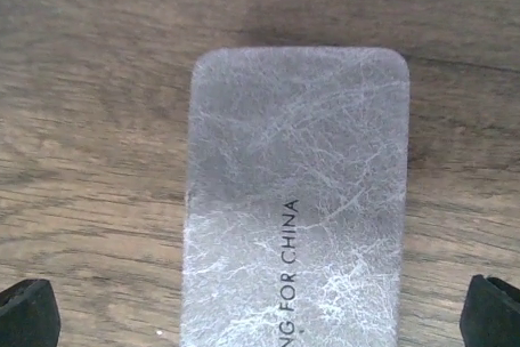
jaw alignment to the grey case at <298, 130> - 1 cm right, 2 cm up
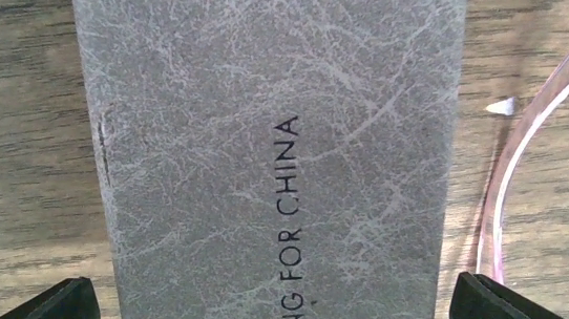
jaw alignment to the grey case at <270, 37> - 0 cm left, 6 cm up
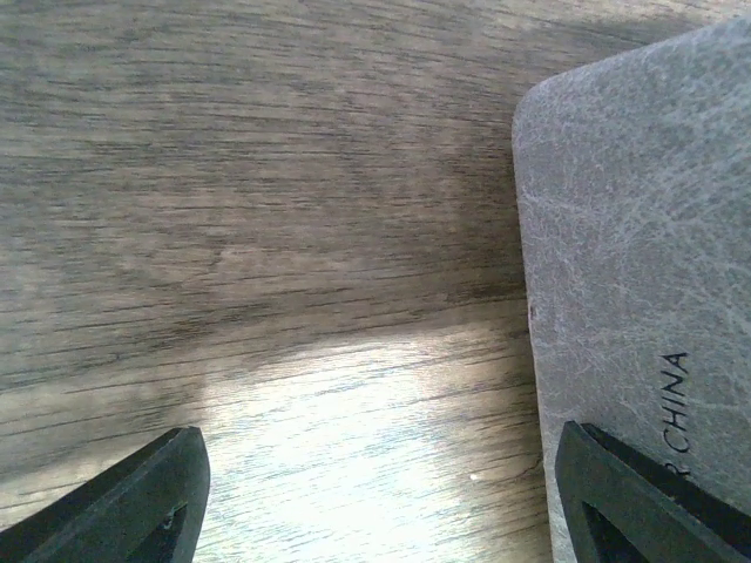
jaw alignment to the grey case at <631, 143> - 4 cm right, 6 cm up
